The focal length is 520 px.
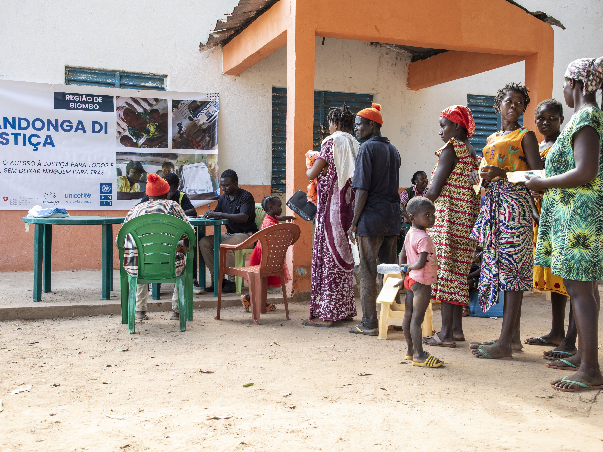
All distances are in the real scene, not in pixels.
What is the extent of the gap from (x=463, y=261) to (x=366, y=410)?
168 cm

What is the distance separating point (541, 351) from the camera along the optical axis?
391cm

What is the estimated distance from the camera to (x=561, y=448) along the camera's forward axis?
7.51 ft

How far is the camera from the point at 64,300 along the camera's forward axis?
17.0 feet

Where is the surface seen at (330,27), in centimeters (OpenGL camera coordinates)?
(31, 207, -549)

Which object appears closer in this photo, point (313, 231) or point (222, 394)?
point (222, 394)

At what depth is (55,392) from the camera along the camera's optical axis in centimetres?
296

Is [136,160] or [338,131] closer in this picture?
[338,131]

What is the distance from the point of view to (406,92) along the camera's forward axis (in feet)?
28.7

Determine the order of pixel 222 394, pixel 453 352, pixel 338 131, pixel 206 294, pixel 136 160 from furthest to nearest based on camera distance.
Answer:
pixel 136 160, pixel 206 294, pixel 338 131, pixel 453 352, pixel 222 394

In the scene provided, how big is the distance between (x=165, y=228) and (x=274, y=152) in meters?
3.90

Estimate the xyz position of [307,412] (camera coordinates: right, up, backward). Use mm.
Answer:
(31, -959, -2693)

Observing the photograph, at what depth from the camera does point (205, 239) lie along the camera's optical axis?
595 cm

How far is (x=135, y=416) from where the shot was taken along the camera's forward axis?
8.57ft

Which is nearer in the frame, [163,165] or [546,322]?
[546,322]

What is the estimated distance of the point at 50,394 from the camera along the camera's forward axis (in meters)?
2.92

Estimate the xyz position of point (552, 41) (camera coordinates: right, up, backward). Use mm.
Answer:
(3091, 2273, -6532)

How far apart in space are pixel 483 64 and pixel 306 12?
10.4 ft

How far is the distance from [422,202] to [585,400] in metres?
1.43

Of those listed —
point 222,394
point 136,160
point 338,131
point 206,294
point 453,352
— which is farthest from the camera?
point 136,160

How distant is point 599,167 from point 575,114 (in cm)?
33

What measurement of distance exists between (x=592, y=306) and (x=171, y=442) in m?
2.39

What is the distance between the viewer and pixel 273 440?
2.37 meters
